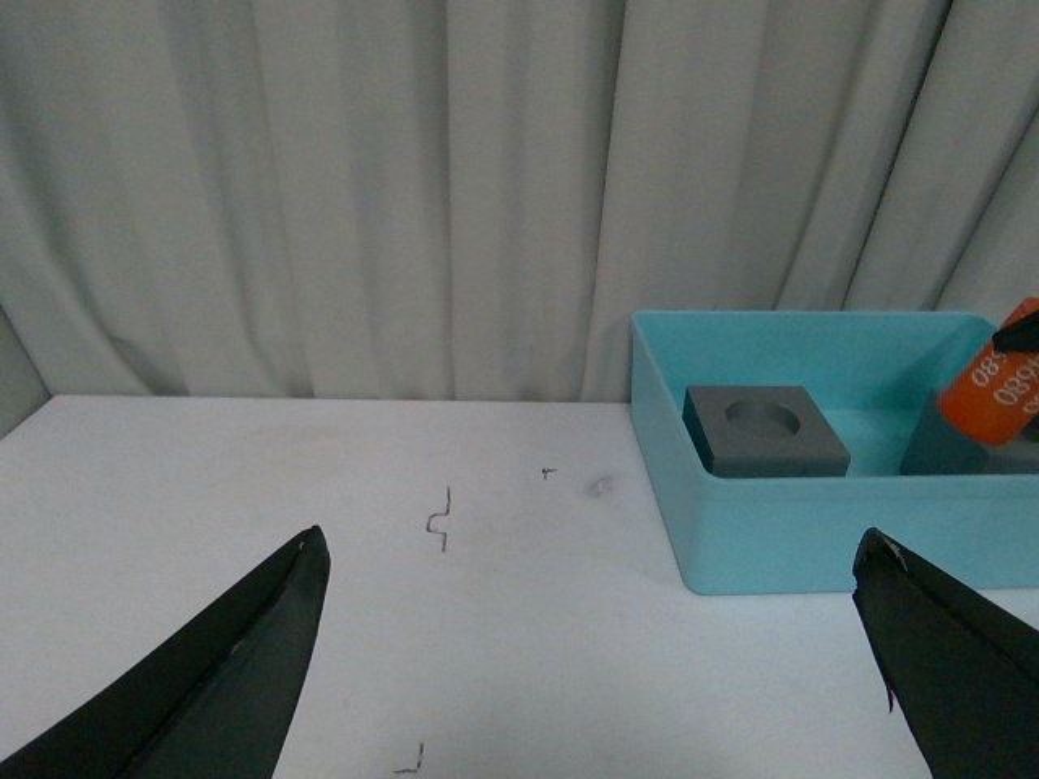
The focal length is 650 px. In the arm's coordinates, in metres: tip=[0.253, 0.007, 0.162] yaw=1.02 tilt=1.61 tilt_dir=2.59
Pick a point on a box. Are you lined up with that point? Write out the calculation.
Box: at (778, 546)
Where the gripper would land if it went straight down: below the image
Error right in the image ≈ 0.159 m
Error up in the image ≈ 0.226 m
Image right, in the arm's axes = (cos(yaw), sin(yaw)) = (cos(1.02), sin(1.02)) = (0.523, 0.852)
Image up, in the arm's axes = (-sin(yaw), cos(yaw)) = (-0.852, 0.523)
Move = error right × image right + error up × image up = 0.159 × (0.523, 0.852) + 0.226 × (-0.852, 0.523) = (-0.109, 0.254) m
Target = tip + move = (0.253, 0.007) + (-0.109, 0.254) = (0.144, 0.261) m
Length of the move = √((-0.109)² + 0.254²) = 0.276 m
Lined up (within 0.02 m)? 0.276 ≥ 0.02, so no
